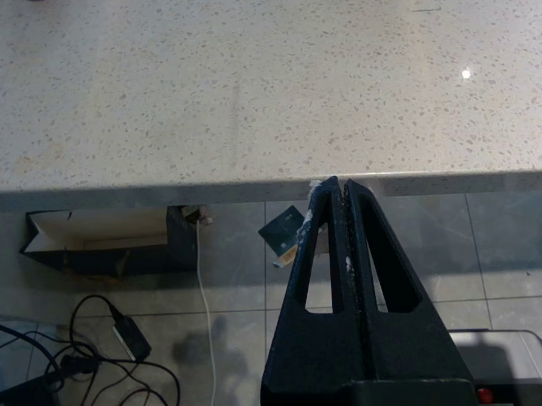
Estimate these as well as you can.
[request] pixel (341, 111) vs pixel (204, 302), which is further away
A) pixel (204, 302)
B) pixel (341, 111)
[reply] A)
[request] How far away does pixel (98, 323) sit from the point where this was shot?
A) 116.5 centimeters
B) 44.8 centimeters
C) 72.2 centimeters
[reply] A)
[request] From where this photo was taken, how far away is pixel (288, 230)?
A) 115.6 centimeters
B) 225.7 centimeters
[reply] A)
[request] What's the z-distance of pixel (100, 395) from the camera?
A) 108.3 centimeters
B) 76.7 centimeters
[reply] A)
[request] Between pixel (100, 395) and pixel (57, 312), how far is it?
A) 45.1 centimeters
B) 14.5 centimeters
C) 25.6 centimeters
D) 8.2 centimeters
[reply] C)
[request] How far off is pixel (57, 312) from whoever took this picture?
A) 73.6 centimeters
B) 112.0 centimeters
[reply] B)
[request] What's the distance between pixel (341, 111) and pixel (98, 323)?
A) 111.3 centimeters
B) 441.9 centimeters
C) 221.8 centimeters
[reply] A)
